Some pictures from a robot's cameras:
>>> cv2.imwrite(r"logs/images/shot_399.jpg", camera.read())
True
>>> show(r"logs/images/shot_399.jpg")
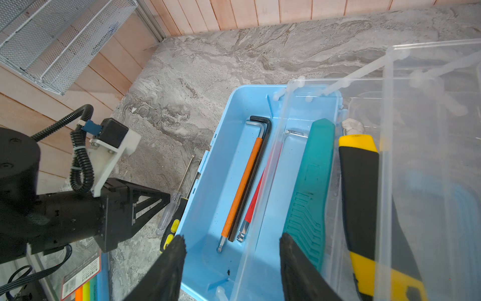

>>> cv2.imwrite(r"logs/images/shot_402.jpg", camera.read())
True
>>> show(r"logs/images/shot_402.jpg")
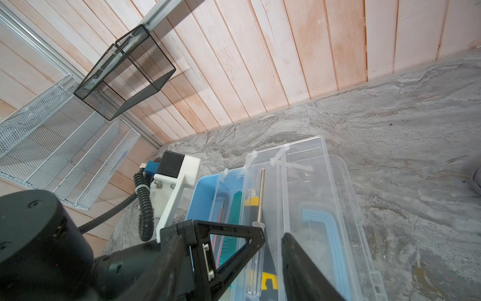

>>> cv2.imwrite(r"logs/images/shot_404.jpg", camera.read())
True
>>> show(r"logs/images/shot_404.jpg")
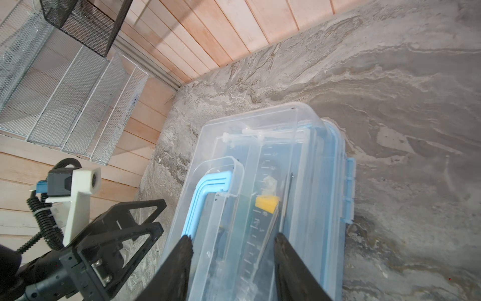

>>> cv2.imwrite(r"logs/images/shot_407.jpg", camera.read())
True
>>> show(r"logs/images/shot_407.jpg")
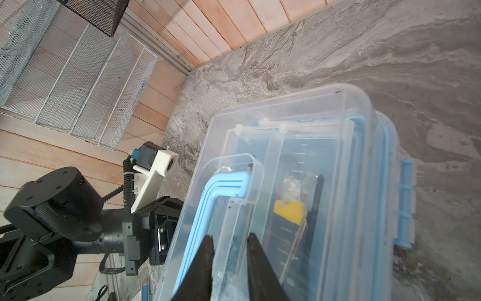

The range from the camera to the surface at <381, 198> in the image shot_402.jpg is 0.268 m.
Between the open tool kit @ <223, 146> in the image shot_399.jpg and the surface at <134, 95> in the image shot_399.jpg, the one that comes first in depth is the open tool kit @ <223, 146> in the image shot_399.jpg.
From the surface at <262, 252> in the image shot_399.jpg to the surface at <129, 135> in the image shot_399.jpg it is 0.234 m.
